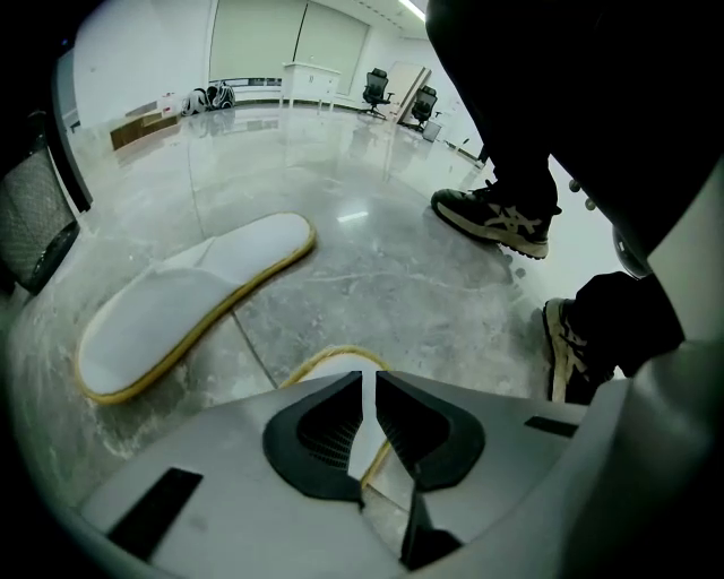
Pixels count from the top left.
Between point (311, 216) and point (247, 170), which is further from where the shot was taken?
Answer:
Point (247, 170).
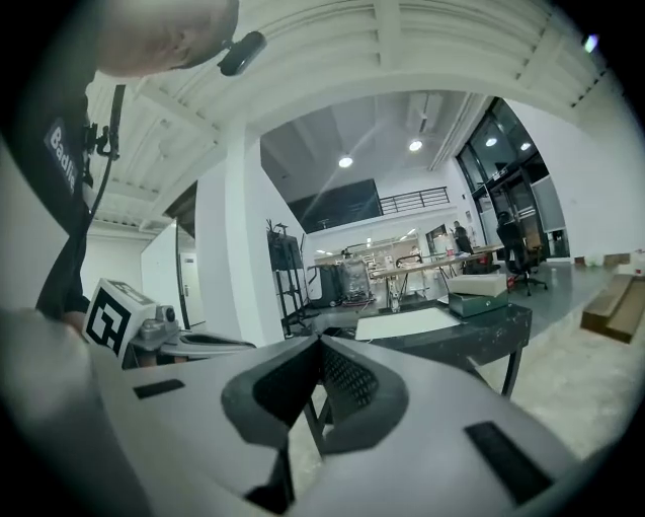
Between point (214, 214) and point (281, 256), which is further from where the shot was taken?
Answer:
Point (281, 256).
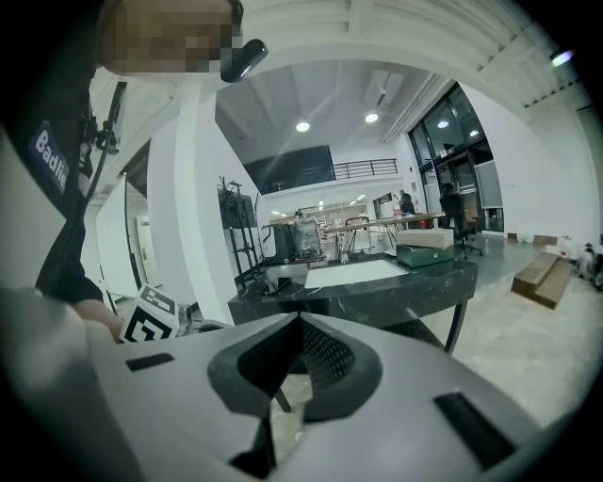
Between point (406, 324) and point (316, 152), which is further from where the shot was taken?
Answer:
Point (316, 152).
